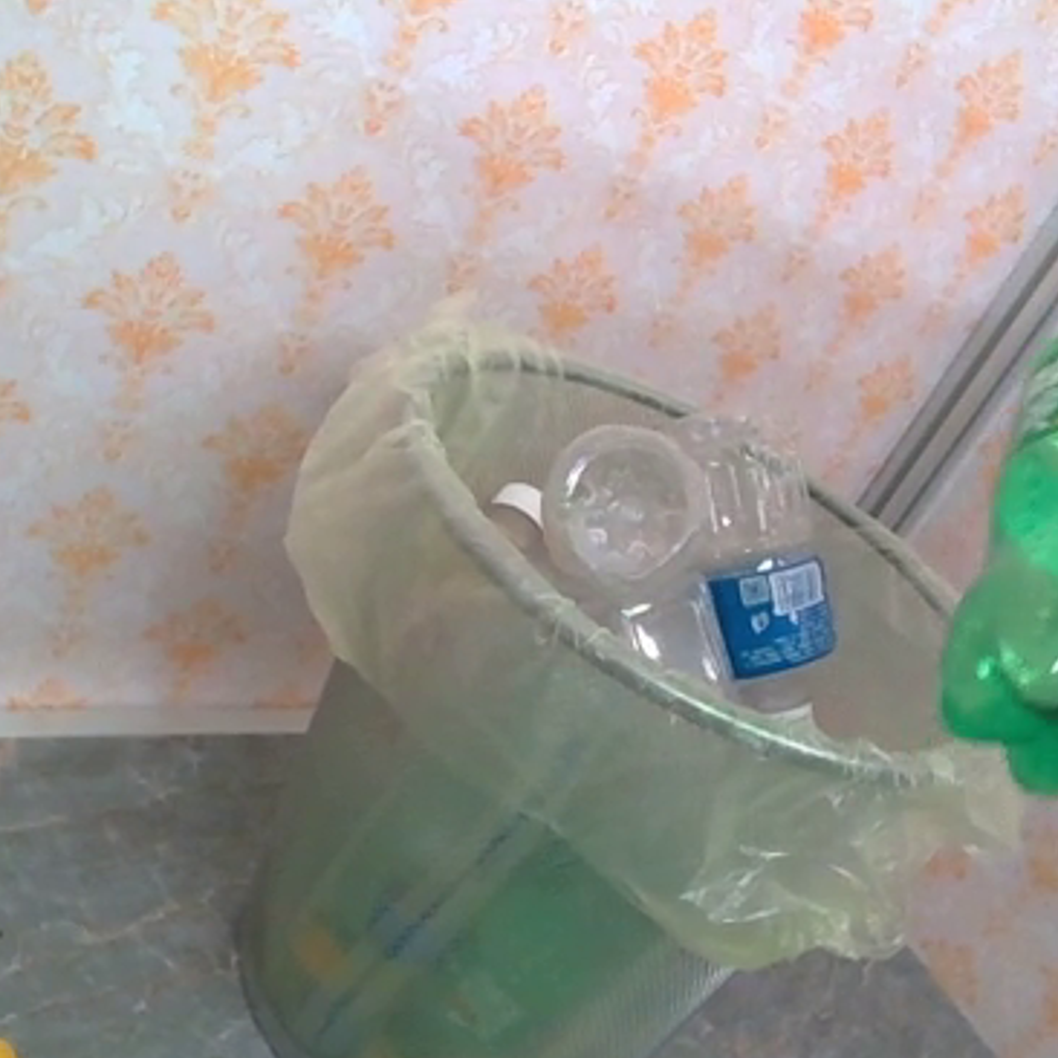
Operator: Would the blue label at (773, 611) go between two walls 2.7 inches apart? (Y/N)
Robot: Y
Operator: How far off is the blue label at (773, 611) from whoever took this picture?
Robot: 20.0 inches
